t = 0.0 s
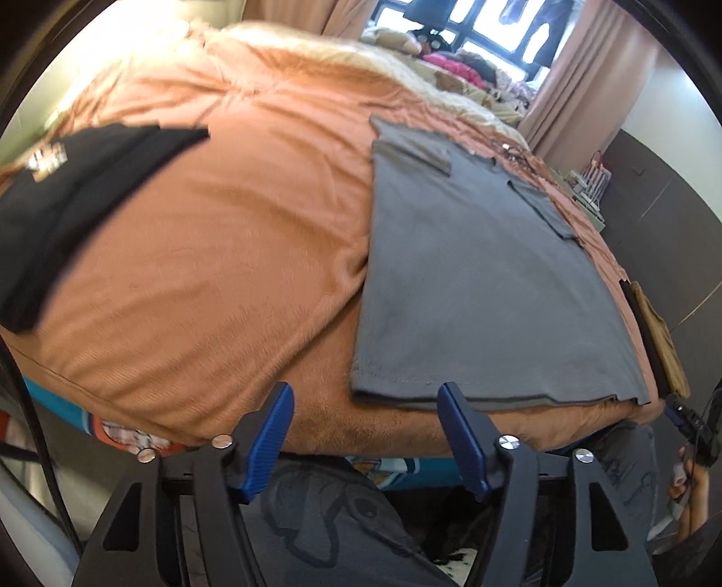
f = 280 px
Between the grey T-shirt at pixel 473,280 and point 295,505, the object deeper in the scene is the grey T-shirt at pixel 473,280.
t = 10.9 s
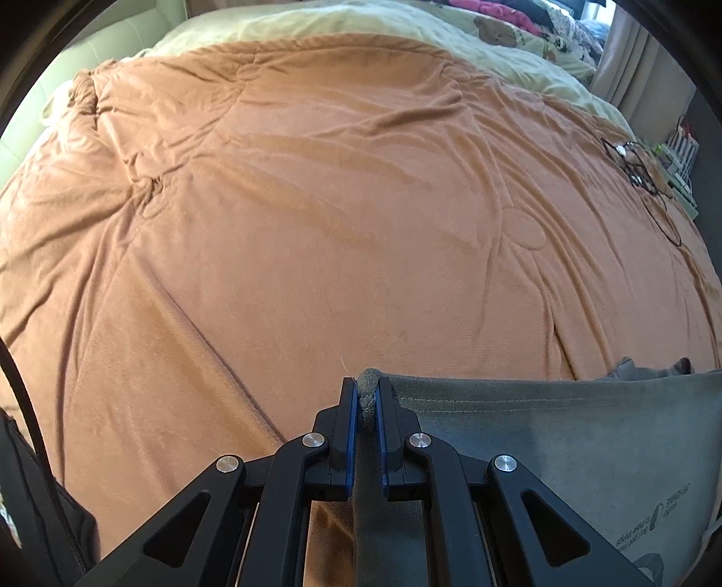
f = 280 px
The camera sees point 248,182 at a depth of 23 centimeters.
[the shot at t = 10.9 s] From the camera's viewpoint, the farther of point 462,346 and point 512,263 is point 512,263.
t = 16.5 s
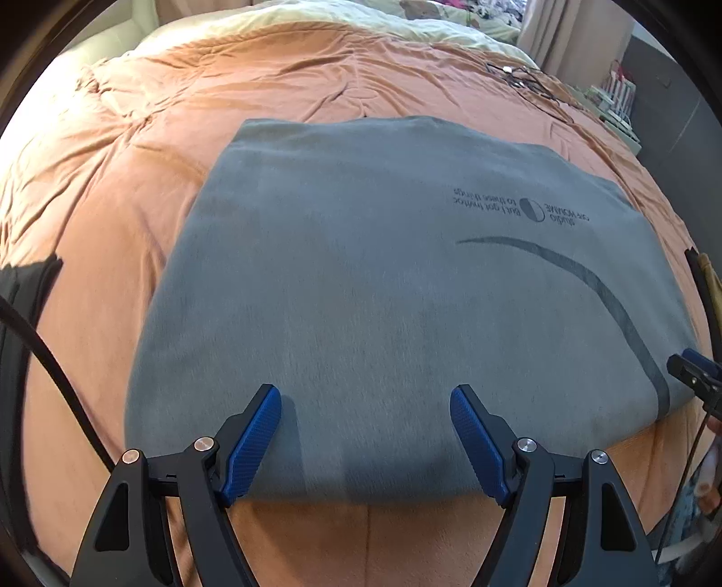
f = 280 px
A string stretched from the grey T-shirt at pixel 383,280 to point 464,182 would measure 13 centimeters.
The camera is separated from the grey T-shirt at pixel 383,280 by 16 centimeters.
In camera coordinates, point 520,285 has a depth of 17 centimeters.
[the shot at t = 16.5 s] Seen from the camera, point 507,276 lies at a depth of 17 centimeters.
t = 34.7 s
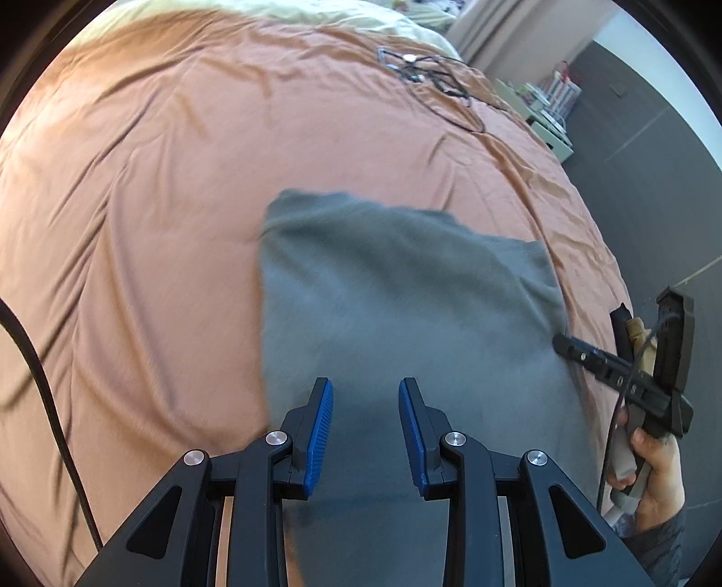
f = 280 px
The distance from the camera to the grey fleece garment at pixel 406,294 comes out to 18 centimeters.
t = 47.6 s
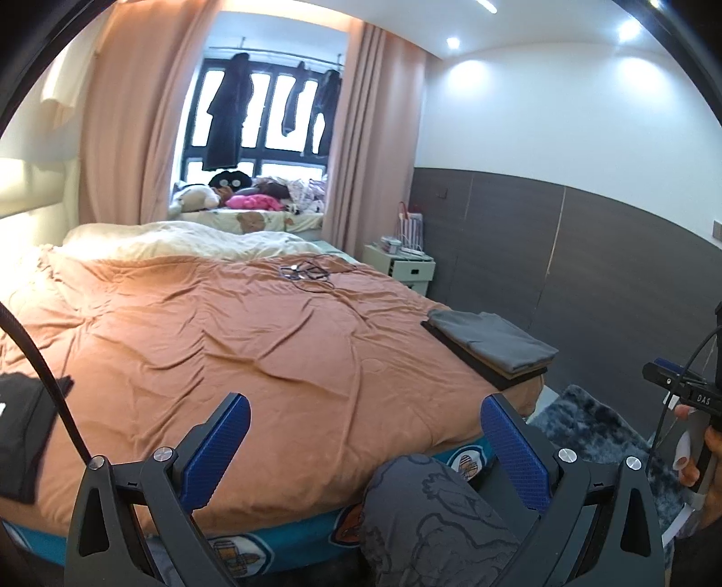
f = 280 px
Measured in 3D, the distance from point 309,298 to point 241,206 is 127 centimeters.
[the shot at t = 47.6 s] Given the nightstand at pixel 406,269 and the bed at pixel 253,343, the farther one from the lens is the nightstand.
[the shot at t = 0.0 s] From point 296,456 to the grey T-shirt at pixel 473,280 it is 20 centimeters.
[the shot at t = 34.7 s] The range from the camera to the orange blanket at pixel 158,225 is 16 centimeters.
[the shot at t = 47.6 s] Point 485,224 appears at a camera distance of 164 centimeters.
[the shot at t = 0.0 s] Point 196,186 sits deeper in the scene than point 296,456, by 7 centimeters.
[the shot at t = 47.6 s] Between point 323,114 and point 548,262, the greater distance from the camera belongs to point 323,114.
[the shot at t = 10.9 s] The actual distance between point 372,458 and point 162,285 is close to 20 centimeters.
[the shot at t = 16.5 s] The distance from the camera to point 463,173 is 22 centimeters.
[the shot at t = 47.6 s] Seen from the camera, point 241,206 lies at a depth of 176 centimeters.
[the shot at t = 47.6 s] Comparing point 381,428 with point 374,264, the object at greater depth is point 374,264.
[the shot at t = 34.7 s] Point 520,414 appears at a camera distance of 18 centimeters.
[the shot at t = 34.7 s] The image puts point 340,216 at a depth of 18 centimeters.
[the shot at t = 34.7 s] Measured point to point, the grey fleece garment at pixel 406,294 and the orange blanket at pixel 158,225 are 19 centimeters apart.
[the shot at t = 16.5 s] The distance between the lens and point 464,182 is 21 centimeters.
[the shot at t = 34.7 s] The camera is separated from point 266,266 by 16 centimeters.
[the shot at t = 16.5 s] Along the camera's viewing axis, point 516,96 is 39 centimeters out.
